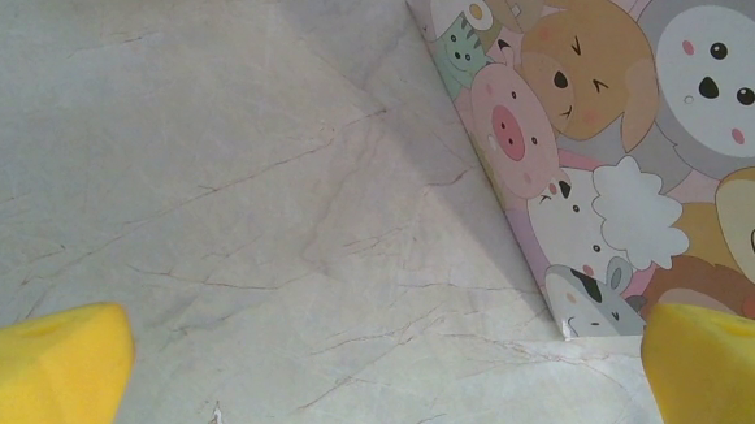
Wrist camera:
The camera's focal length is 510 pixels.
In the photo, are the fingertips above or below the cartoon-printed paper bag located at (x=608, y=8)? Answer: The fingertips appear below the cartoon-printed paper bag located at (x=608, y=8) in the photo.
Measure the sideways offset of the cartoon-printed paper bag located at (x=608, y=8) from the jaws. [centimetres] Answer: To be in line with the cartoon-printed paper bag located at (x=608, y=8), the fingertips should slide 8 centimeters right.
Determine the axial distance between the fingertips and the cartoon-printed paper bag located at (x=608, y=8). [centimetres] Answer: Along where the gripper points, the separation between its tips and the cartoon-printed paper bag located at (x=608, y=8) is 12 centimeters.
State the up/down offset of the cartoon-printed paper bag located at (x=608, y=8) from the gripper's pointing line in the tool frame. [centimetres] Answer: According to the wrist camera, the cartoon-printed paper bag located at (x=608, y=8) sits relative to the claw's center line at 3 centimeters up.
